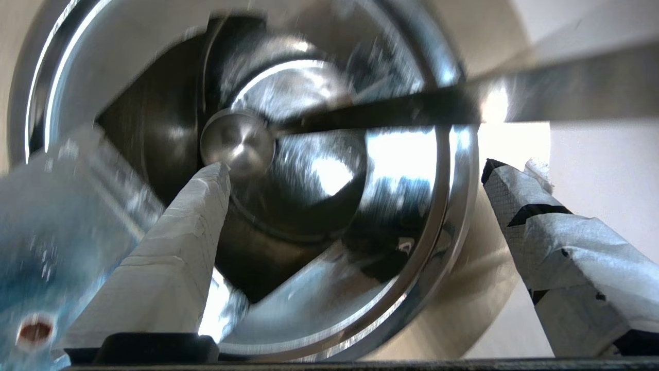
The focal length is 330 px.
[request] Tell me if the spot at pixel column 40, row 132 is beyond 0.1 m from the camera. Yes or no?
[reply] Yes
